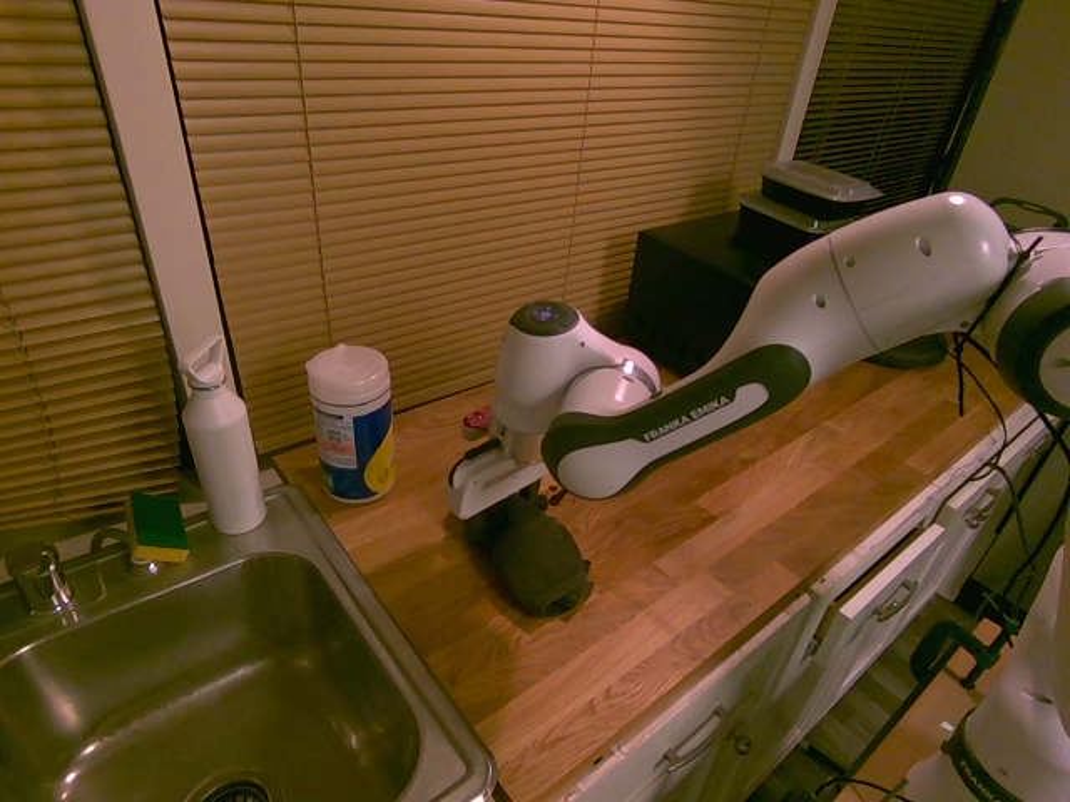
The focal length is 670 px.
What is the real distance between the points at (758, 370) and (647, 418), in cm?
10.2
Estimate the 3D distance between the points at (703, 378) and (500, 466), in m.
0.29
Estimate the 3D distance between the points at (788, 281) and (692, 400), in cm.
12.6
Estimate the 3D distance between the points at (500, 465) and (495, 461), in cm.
0.9
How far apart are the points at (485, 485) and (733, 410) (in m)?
0.32
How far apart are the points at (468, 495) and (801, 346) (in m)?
0.39
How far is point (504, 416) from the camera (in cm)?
74.0
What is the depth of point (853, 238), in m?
0.54
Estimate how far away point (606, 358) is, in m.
0.68
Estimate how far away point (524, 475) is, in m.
0.82
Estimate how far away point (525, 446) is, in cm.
75.1
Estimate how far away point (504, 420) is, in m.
0.74
